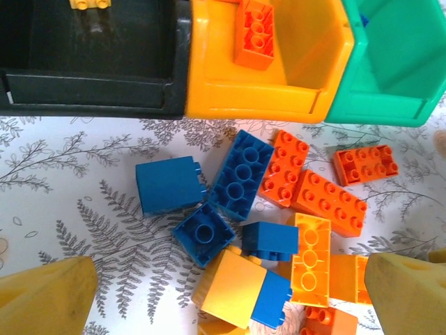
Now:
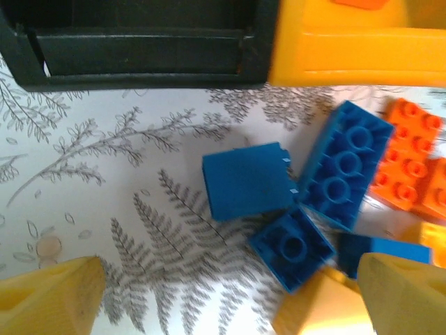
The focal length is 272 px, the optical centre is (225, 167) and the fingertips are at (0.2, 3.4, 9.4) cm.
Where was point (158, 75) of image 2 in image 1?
[102, 106]
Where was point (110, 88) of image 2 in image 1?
[62, 115]
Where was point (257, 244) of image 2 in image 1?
[178, 232]
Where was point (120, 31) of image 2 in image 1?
[74, 75]
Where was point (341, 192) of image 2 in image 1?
[239, 193]
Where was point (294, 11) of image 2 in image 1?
[198, 69]
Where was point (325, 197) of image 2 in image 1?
[228, 197]
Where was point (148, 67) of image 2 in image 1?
[95, 101]
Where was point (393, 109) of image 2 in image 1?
[277, 137]
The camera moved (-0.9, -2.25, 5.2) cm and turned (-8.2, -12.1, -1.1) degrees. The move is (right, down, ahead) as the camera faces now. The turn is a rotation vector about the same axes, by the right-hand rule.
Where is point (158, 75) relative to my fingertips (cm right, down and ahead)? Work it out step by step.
In image 1: (102, 106)
Lens distortion: small
With the camera's turn undone = (102, 106) rotated by (8.2, 12.1, 1.1) degrees = (164, 67)
Disparity in y = 67 - 75 = -8 px, too small to triangulate
Estimated depth ≈ 13.2 cm
Right of the camera = (x - centre x) · depth / focal length = (158 - 225) · 13.2 / 272 = -3.3 cm
Down from the camera = (y - centre y) · depth / focal length = (75 - 167) · 13.2 / 272 = -4.5 cm
From the fingertips = (right, down, depth) - fingertips = (-3.3, -4.5, 13.2) - (0.2, 3.4, 9.4) = (-3.5, -7.9, 3.8) cm
Between the fingers? no
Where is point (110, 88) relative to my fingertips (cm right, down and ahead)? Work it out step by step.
In image 1: (62, 115)
Lens distortion: small
With the camera's turn undone = (62, 115) rotated by (8.2, 12.1, 1.1) degrees = (129, 78)
Disparity in x = 129 - 110 = 19 px
Pixels from centre = 129 - 225 = -96 px
Depth = (focal length · move right - pixels from centre · move ahead) / disparity = (272 · (-0.9) - (-96) · 5.2) / 19 = (-244.8 - (-499.2)) / 19 = 254.4 / 19 = 13.4 cm
Right of the camera = (x - centre x) · depth / focal length = (110 - 225) · 13.4 / 272 = -5.7 cm
Down from the camera = (y - centre y) · depth / focal length = (88 - 167) · 13.4 / 272 = -3.9 cm
From the fingertips = (right, down, depth) - fingertips = (-5.7, -3.9, 13.4) - (0.2, 3.4, 9.4) = (-5.9, -7.3, 4.0) cm
Between the fingers? no
